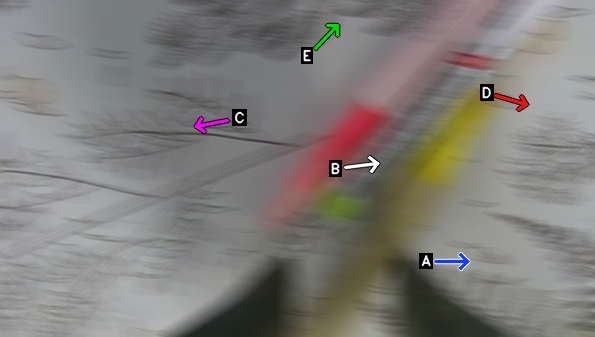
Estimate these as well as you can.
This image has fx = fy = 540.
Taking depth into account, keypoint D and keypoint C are 0.086 metres apart.
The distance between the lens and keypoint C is 0.148 metres.
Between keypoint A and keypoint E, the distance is 0.074 metres.
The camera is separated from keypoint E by 0.133 metres.
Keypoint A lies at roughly 0.149 metres from the camera.
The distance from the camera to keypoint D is 0.131 metres.
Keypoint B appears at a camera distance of 0.137 metres.
